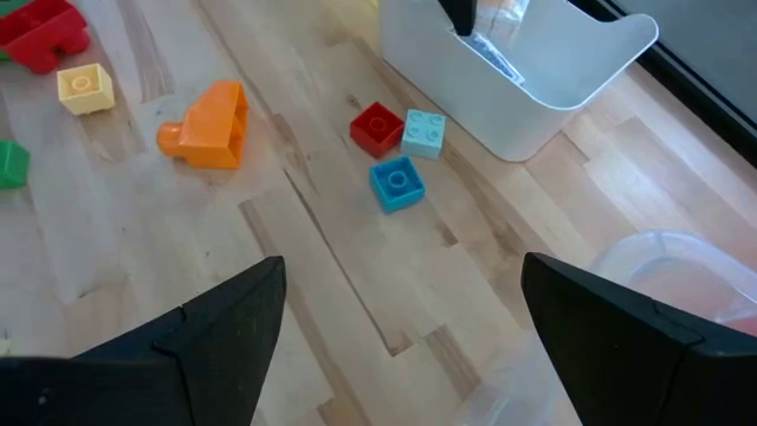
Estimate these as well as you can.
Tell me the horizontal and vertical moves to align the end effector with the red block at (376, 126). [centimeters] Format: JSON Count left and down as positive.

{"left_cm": 1.1, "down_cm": -1.0}

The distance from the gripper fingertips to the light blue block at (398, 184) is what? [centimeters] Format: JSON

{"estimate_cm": 18.9}

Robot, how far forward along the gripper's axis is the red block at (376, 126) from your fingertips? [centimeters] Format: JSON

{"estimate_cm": 22.2}

